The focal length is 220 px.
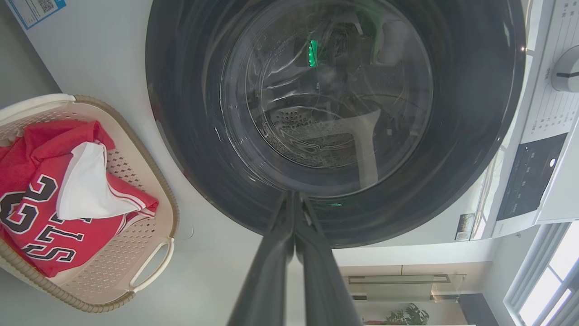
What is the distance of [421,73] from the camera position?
0.27 metres

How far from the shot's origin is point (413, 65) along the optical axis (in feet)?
0.90

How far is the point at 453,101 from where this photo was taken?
0.26 meters

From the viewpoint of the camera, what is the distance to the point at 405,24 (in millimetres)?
254

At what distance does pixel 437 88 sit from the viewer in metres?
0.27

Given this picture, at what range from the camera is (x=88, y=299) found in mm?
289

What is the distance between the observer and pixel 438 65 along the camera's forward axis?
25.5cm
